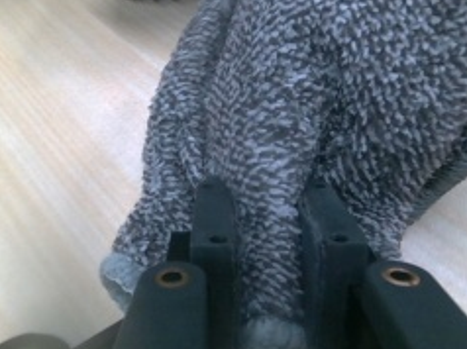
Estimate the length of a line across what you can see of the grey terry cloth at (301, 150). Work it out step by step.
Physical size ≈ 8.0 cm
Endpoints: (162, 76), (418, 213)
Apparent size = √((418 − 162)² + (213 − 76)²) = 290 px
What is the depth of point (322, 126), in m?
0.090
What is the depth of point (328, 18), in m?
0.088
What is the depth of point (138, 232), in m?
0.098
